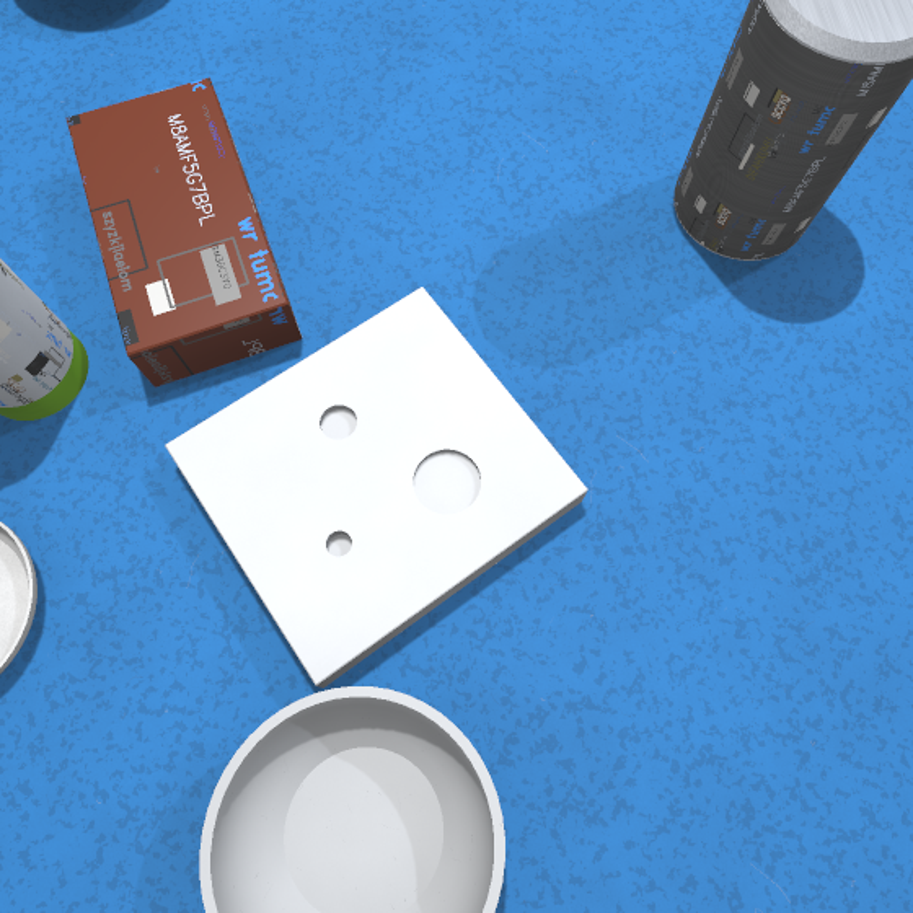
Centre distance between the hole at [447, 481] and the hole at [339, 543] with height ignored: 0.050m
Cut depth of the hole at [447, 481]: 0.003m
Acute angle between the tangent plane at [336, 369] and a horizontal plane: 0 degrees
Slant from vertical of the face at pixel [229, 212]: 90 degrees
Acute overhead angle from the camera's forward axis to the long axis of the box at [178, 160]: 21 degrees
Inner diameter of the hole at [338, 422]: 0.016m
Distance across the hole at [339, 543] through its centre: 0.010m
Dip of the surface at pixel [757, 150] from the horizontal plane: 90 degrees
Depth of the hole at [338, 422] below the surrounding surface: 0.004m
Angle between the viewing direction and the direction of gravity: 20 degrees
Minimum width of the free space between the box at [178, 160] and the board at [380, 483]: 0.018m
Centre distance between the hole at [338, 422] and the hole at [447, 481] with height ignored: 0.053m
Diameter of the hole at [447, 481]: 0.028m
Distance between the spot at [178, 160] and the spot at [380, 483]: 0.179m
